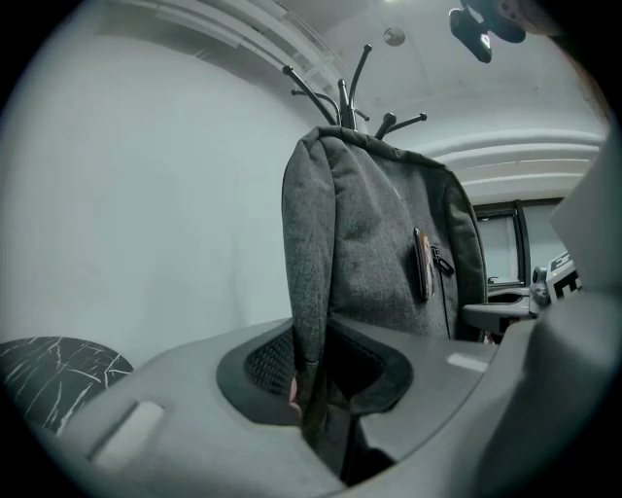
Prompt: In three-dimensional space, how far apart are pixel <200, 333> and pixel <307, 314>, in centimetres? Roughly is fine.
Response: 78 centimetres

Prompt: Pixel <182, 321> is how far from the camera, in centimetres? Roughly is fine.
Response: 49 centimetres

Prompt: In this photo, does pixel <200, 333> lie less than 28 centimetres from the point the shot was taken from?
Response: nope

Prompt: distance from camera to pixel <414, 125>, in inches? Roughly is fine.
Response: 46 inches

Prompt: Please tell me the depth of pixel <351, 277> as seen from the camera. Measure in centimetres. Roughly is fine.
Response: 12 centimetres

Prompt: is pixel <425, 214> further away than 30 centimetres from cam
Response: nope

